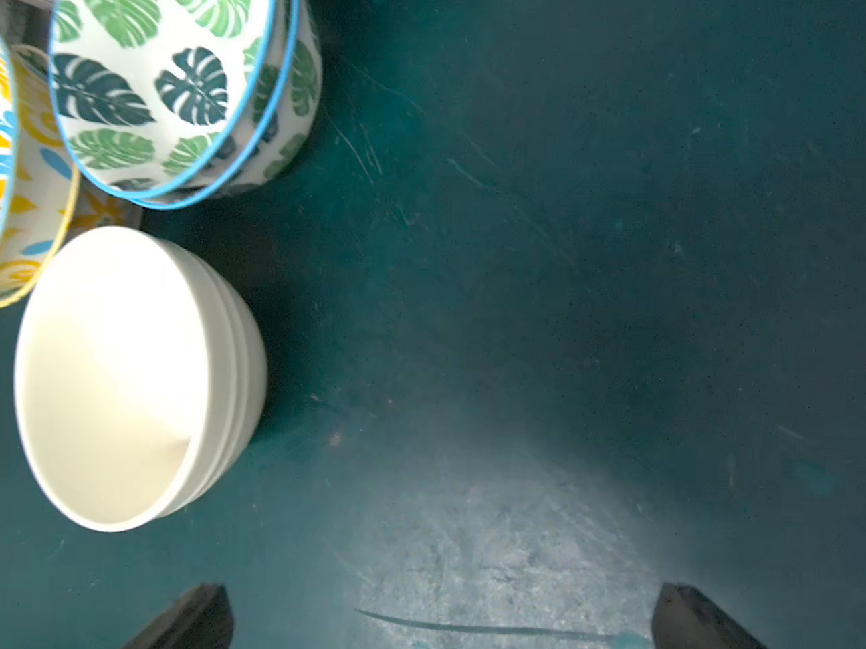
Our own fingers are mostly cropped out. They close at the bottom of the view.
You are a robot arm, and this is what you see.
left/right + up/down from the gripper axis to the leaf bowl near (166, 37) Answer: 12.9 centimetres left, then 12.2 centimetres up.
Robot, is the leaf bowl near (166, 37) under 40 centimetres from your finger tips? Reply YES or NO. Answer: YES.
